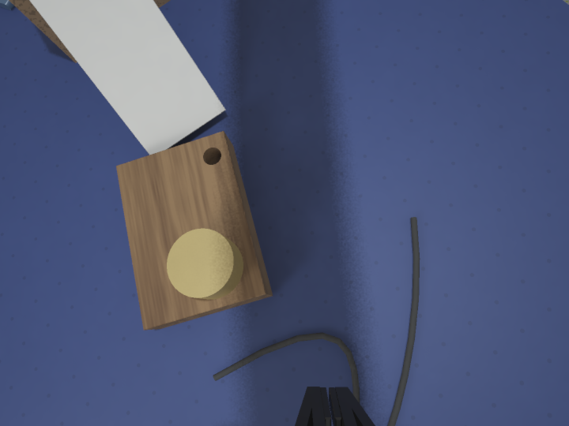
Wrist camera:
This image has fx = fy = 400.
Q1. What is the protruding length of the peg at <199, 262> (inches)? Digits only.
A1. 1.0

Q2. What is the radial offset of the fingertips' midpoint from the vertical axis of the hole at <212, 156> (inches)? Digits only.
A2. 6.5

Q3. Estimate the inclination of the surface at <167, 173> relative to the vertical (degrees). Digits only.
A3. 90

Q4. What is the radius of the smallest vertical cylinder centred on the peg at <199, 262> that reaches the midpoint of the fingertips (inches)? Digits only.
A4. 3.9

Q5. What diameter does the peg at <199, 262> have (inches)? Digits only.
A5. 1.7

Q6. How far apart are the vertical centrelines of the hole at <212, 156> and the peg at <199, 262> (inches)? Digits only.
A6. 3.2

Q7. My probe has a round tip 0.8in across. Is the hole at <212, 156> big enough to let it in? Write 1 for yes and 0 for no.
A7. 0

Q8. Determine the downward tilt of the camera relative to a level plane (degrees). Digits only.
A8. 73

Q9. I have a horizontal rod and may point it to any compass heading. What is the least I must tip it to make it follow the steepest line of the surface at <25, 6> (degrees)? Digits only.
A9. 90

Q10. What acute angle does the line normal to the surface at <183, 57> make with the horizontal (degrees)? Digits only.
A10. 52

